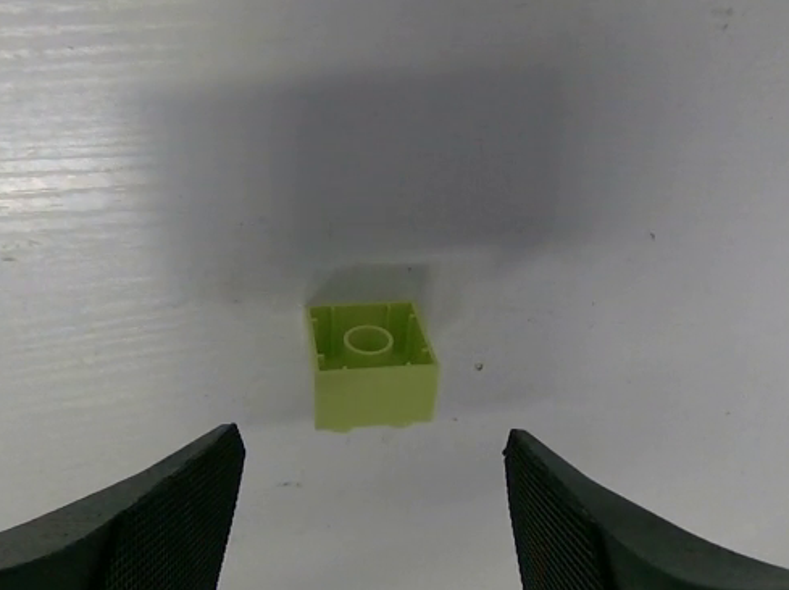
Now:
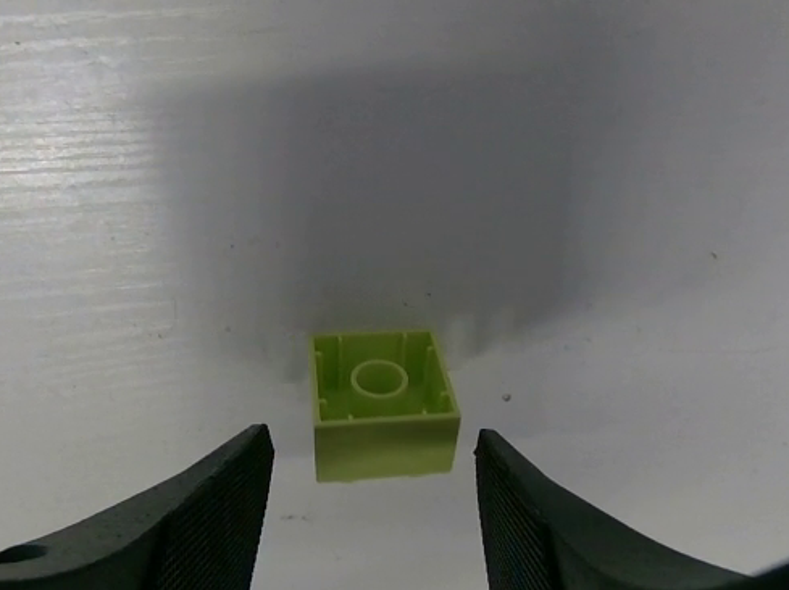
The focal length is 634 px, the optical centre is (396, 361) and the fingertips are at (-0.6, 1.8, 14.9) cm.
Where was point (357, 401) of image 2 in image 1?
[349, 356]
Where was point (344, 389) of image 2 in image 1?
[338, 347]
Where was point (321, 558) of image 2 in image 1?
[313, 527]
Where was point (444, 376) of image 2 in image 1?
[425, 336]
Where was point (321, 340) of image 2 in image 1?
[316, 310]
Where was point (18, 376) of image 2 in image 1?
[39, 346]
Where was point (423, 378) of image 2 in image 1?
[406, 338]
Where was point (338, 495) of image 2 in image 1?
[330, 460]
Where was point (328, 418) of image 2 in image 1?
[326, 368]
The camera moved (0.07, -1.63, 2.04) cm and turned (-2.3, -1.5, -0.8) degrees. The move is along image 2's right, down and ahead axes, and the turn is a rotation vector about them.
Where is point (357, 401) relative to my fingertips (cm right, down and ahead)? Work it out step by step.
Same point in image 1: (349, 356)
Lens distortion: small
Corrected for the turn = (349, 356) rotated by (2.3, 1.5, 0.8) degrees = (366, 330)
Shift in y = 330 − 401 = -71 px
Pixels from centre = 330 − 361 = -31 px
Depth = (focal length × move down − pixels from centre × move ahead) / shift = (634 × (-1.63) − (-31) × 2.04) / (-71) = (-1033.42 − (-63.24)) / (-71) = -970.18 / (-71) = 13.7 cm
Right of the camera = (x − centre x) × depth / focal length = (357 − 396) × 13.7 / 634 = -0.8 cm
Down from the camera = (y − centre y) × depth / focal length = (401 − 361) × 13.7 / 634 = 0.9 cm
From the fingertips = (right, down, depth) − fingertips = (-0.8, 0.9, 13.7) − (-0.6, 1.8, 14.9) = (-0.2, -0.9, -1.2) cm
Between the fingers? maybe
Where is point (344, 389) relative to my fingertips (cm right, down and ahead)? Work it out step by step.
Same point in image 1: (338, 347)
Lens distortion: small
Corrected for the turn = (338, 347) rotated by (2.3, 1.5, 0.8) degrees = (355, 321)
Shift in y = 321 − 389 = -68 px
Pixels from centre = 321 − 361 = -40 px
Depth = (focal length × move down − pixels from centre × move ahead) / shift = (634 × (-1.63) − (-40) × 2.04) / (-68) = (-1033.42 − (-81.6)) / (-68) = -951.82 / (-68) = 14.0 cm
Right of the camera = (x − centre x) × depth / focal length = (344 − 396) × 14.0 / 634 = -1.1 cm
Down from the camera = (y − centre y) × depth / focal length = (389 − 361) × 14.0 / 634 = 0.6 cm
From the fingertips = (right, down, depth) − fingertips = (-1.1, 0.6, 14.0) − (-0.6, 1.8, 14.9) = (-0.5, -1.2, -0.9) cm
Between the fingers? maybe
